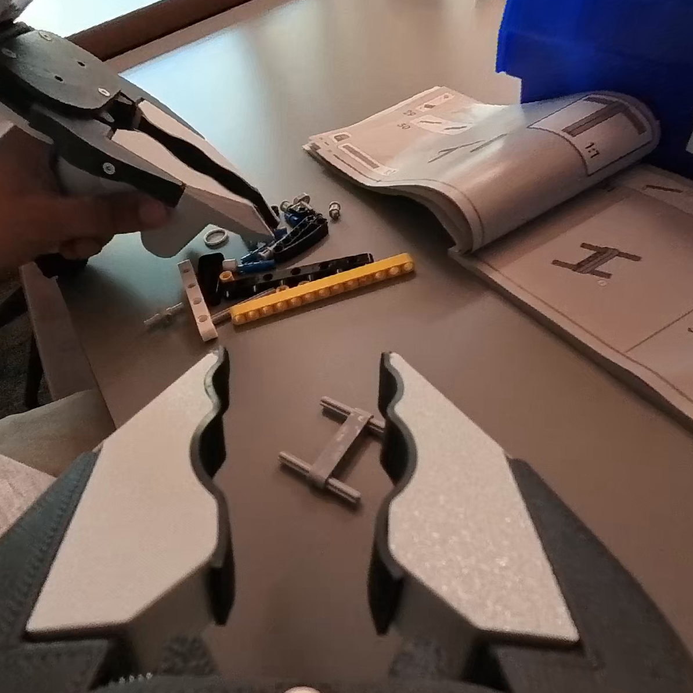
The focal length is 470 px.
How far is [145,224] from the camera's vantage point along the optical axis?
0.268 m

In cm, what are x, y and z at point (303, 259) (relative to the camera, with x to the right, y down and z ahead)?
(-2.8, -5.0, 28.5)

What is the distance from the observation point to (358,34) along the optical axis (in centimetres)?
52.3

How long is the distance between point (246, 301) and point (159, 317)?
0.050 metres

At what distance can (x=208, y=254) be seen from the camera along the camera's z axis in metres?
0.287

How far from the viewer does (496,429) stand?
194 millimetres

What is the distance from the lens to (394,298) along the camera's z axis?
0.253 metres

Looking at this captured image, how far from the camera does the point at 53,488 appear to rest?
0.077 m

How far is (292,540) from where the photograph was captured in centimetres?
17.0

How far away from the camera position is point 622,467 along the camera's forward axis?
17.8 cm

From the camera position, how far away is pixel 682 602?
0.146 meters

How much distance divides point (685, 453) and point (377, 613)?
127mm

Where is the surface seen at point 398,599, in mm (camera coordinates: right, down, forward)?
(8, 40, 70)

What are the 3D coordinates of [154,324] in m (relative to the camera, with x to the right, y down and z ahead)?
(-0.111, -0.011, 0.260)

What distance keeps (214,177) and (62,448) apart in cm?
19.3

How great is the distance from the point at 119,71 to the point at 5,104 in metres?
0.421
